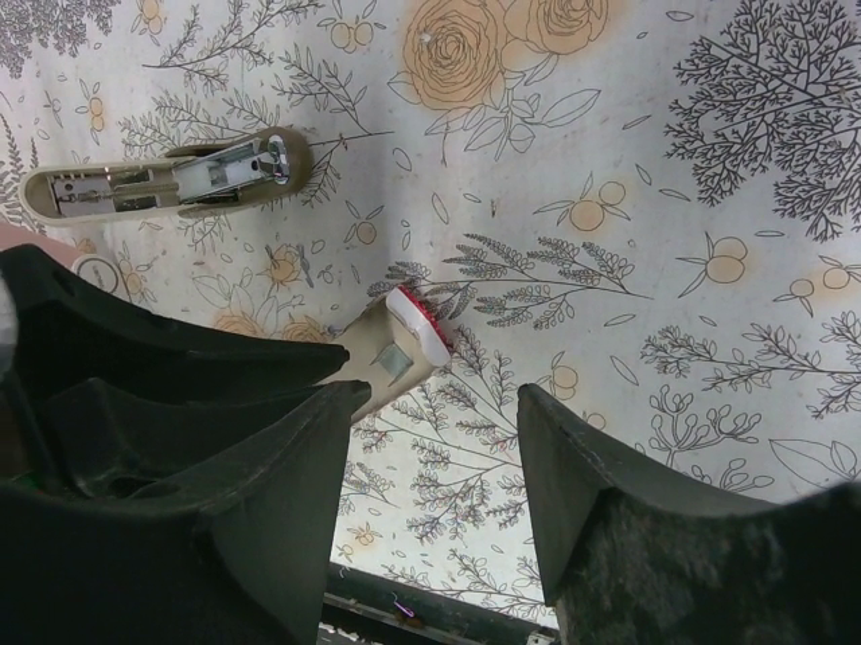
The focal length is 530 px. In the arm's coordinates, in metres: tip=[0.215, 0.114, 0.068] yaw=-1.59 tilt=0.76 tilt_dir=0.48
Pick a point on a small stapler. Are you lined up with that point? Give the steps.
Small stapler: at (175, 182)
Where the gripper would land if lowered straight down: (502, 342)
Error right in the image: about -0.141 m
Error up in the image: about 0.063 m
Image right, in the arm's axes = (cos(yaw), sin(yaw)) = (cos(-1.59), sin(-1.59)) = (-0.019, -1.000)
Image up, in the arm's axes = (-sin(yaw), cos(yaw)) = (1.000, -0.019)
Move = error right * image right + error up * image up = -0.141 * (-0.019, -1.000) + 0.063 * (1.000, -0.019) = (0.066, 0.140) m
New position = tip + move = (0.215, 0.114) + (0.066, 0.140) = (0.281, 0.254) m
Distance to move = sqrt(0.066^2 + 0.140^2) = 0.155 m
Lined up (within 0.02 m)? 0.155 >= 0.02, so no
